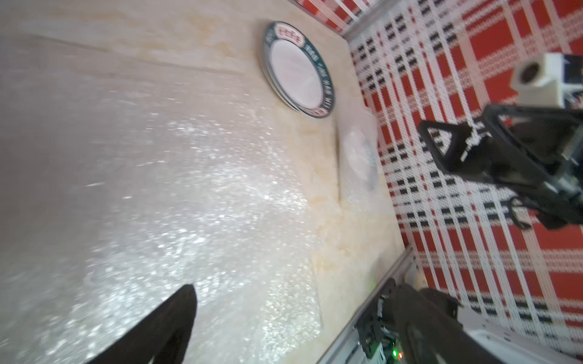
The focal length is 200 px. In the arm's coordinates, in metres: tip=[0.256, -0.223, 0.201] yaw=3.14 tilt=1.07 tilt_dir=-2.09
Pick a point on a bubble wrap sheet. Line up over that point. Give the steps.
Bubble wrap sheet: at (152, 197)
Going straight down, the gripper lands at: (177, 282)
Gap right in the image ≈ -0.041 m
Gap up in the image ≈ 0.081 m
Image right, in the arm's axes = (cos(yaw), sin(yaw)) = (cos(3.14), sin(3.14)) = (-1.000, 0.002)
Image up, in the arm's axes = (-sin(yaw), cos(yaw)) = (-0.002, -1.000)
Move = gap right × image right + gap up × image up = -0.041 × (-1.000, 0.002) + 0.081 × (-0.002, -1.000) = (0.041, -0.081) m
Goal = tip + move = (0.256, -0.223) + (0.041, -0.081) = (0.297, -0.304) m
Distance to move = √(0.041² + (-0.081)²) = 0.091 m
Lined up already (within 0.02 m)? 0.091 ≥ 0.02, so no
